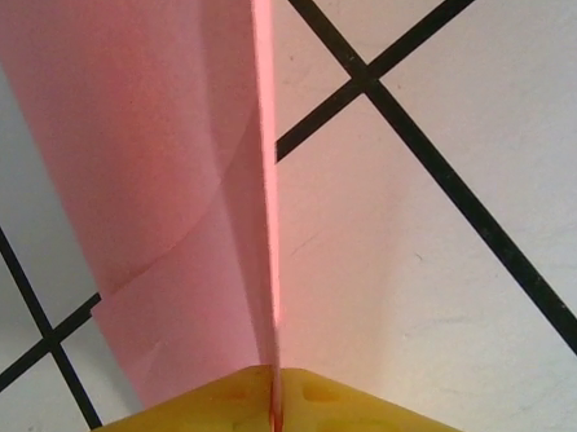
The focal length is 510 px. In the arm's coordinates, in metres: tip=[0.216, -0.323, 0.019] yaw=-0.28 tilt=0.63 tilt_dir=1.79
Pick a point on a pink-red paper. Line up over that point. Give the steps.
Pink-red paper: at (123, 3)
Going straight down, the gripper lands at: (295, 375)
Error right in the image ≈ -0.044 m
Error up in the image ≈ 0.086 m
Image right, in the arm's axes = (cos(yaw), sin(yaw)) = (cos(-0.28), sin(-0.28)) = (0.961, -0.276)
Image up, in the arm's axes = (-sin(yaw), cos(yaw)) = (0.276, 0.961)
Move = error right × image right + error up × image up = -0.044 × (0.961, -0.276) + 0.086 × (0.276, 0.961) = (-0.019, 0.095) m
New position = tip + move = (0.216, -0.323) + (-0.019, 0.095) = (0.197, -0.228) m
Length of the move = √((-0.019)² + 0.095²) = 0.097 m
Lined up already (within 0.02 m)? 0.097 ≥ 0.02, so no
